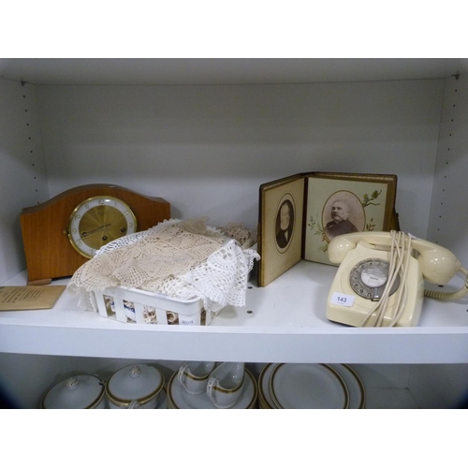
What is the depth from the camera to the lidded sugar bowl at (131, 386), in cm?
80.0
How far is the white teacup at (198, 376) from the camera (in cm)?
79.5
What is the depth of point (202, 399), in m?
0.785
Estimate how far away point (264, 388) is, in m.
0.792
